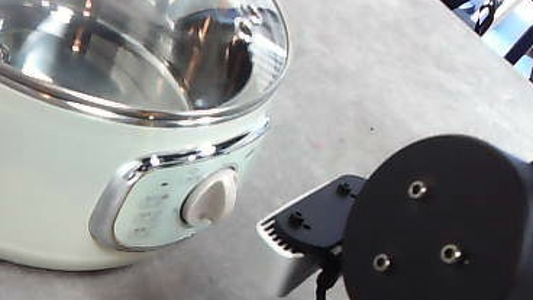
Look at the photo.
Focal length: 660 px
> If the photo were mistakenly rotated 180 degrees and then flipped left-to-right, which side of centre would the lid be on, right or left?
left
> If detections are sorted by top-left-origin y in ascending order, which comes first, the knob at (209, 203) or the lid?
the lid
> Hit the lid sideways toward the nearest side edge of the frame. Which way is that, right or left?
left
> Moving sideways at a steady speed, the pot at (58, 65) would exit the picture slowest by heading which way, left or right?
right
